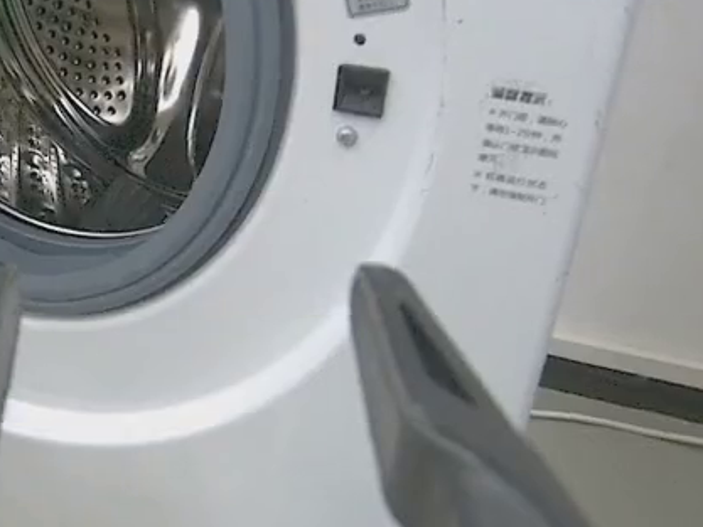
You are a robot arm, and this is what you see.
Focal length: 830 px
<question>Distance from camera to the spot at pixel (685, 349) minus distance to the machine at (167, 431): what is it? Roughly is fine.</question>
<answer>506 mm</answer>
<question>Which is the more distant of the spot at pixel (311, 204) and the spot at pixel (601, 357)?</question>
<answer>the spot at pixel (601, 357)</answer>
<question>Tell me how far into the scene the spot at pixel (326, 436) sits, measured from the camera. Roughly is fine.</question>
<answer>435 mm</answer>
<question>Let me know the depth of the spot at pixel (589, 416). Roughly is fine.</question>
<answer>992 mm</answer>
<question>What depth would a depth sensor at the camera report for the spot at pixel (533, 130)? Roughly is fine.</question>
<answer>343 mm</answer>
